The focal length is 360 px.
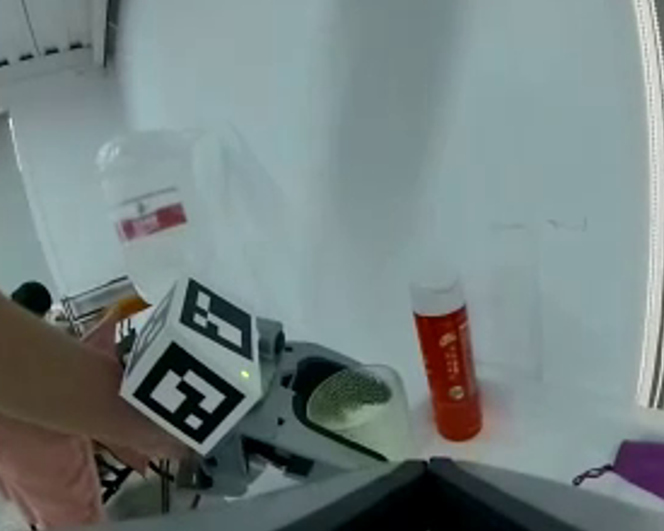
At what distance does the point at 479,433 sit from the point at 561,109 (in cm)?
38.8

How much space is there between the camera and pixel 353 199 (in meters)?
0.606

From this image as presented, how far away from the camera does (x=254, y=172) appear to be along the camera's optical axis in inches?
36.56

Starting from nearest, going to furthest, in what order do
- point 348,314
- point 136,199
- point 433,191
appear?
point 433,191
point 348,314
point 136,199

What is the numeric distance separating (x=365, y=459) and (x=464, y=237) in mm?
300

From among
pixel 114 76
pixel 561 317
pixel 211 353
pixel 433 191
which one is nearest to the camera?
pixel 211 353

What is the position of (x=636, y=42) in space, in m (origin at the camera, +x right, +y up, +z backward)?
(0.274, 0.223, -0.238)

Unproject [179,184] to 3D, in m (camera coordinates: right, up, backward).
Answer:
(-0.427, 0.223, -1.019)

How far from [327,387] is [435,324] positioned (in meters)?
0.136

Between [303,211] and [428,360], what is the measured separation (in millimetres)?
471

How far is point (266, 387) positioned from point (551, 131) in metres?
0.336

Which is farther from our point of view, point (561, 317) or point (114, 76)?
point (114, 76)

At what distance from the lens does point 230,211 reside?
1181mm

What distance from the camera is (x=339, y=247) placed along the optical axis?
698 millimetres

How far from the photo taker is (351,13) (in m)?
0.475

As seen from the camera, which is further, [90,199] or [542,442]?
[90,199]

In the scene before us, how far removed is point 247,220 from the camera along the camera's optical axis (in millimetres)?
1084

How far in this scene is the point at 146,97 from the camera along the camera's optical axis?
6.687ft

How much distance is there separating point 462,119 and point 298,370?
0.317 meters

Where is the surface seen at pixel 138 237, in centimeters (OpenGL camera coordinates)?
(-52.8, 7.6, -98.8)

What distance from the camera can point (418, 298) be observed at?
14.82 inches

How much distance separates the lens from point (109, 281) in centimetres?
348.8

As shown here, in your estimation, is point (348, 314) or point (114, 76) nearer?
point (348, 314)
